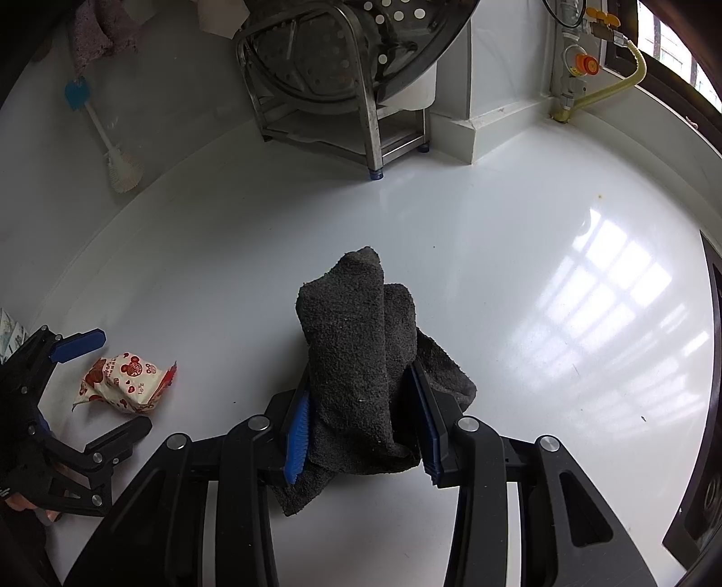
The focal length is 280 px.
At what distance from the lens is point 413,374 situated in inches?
3.93

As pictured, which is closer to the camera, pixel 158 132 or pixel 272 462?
pixel 272 462

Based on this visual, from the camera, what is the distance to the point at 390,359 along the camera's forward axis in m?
0.10

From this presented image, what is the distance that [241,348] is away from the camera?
0.512ft

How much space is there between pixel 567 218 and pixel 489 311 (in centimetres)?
13.1

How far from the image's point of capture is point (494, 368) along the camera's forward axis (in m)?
0.13

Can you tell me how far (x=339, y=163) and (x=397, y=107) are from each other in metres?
0.10

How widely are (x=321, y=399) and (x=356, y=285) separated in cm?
4.1

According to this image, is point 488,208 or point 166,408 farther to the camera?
point 488,208

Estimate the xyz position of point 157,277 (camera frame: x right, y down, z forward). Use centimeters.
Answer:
(-19.0, -2.8, 20.6)

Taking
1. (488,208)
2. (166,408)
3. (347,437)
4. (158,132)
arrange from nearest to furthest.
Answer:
1. (347,437)
2. (166,408)
3. (488,208)
4. (158,132)

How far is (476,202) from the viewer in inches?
7.74

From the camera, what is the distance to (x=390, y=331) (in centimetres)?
10.5

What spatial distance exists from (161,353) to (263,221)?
5.33 inches

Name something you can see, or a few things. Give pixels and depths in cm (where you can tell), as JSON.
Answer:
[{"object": "metal rack", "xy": [365, 104], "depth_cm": 16.6}, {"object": "dark grey terry cloth", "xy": [361, 352], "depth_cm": 9.0}, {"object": "yellow hose", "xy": [620, 85]}]

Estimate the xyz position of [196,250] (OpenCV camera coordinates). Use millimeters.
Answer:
(-149, -51, 213)

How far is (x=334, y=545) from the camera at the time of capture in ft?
0.31

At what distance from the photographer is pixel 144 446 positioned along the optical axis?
0.13m
